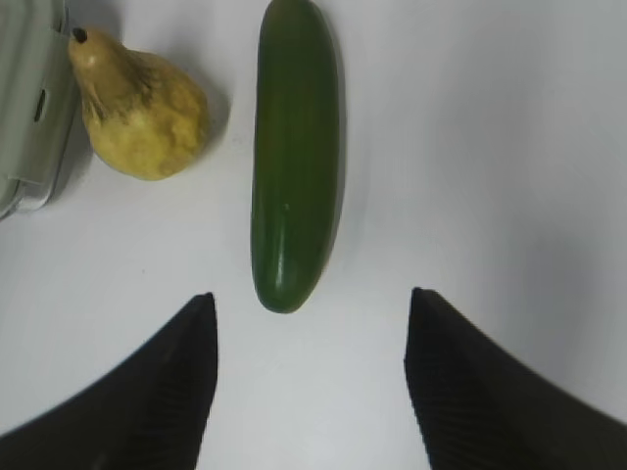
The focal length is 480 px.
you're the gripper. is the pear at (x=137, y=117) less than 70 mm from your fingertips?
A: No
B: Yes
A
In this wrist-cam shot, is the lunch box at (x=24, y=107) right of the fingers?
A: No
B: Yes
A
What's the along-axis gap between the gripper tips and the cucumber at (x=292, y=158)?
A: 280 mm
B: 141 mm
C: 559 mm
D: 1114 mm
B
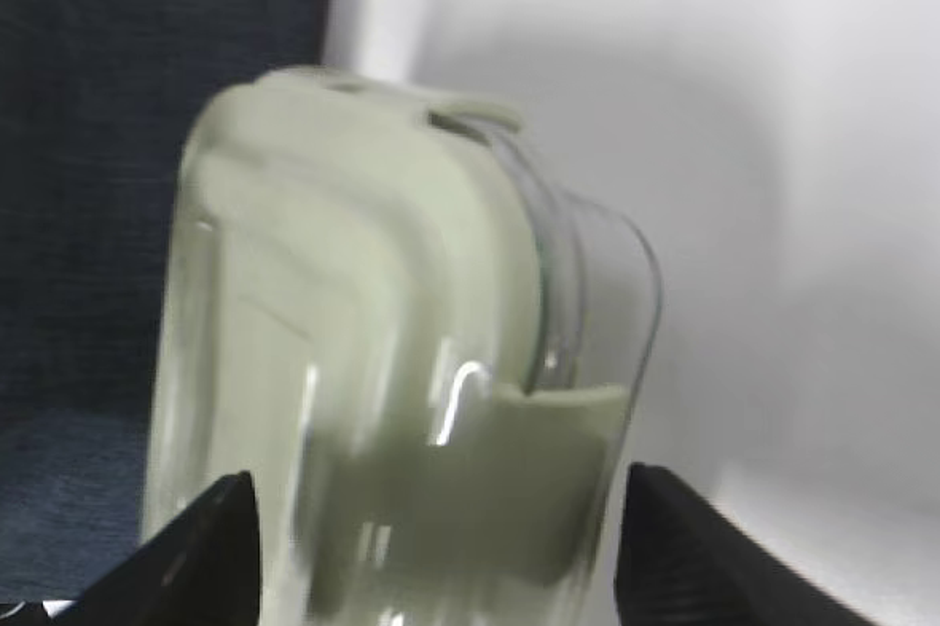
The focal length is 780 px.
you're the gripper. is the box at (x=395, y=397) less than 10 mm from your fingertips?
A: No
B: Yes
A
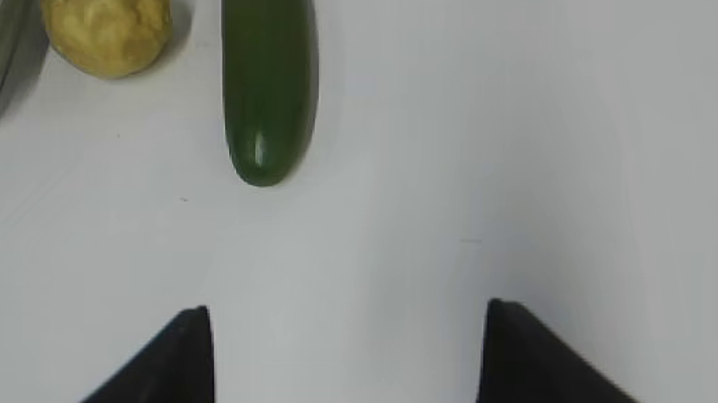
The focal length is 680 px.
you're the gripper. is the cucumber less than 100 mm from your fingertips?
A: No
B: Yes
A
